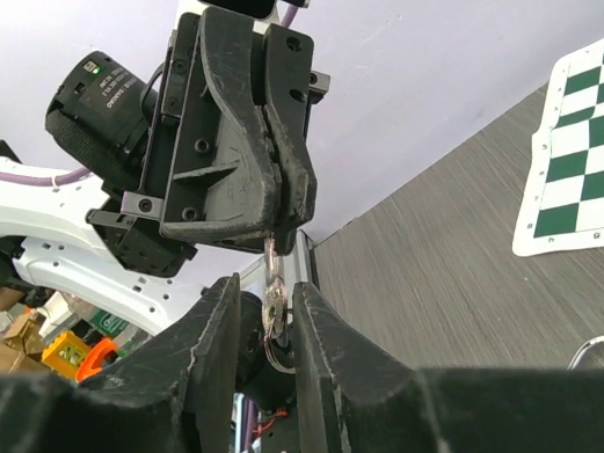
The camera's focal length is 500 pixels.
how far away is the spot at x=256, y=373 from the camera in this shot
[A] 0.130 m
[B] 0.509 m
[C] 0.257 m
B
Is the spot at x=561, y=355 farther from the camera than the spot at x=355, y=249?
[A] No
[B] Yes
A
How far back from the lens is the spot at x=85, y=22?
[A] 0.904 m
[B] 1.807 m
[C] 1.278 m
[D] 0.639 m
D
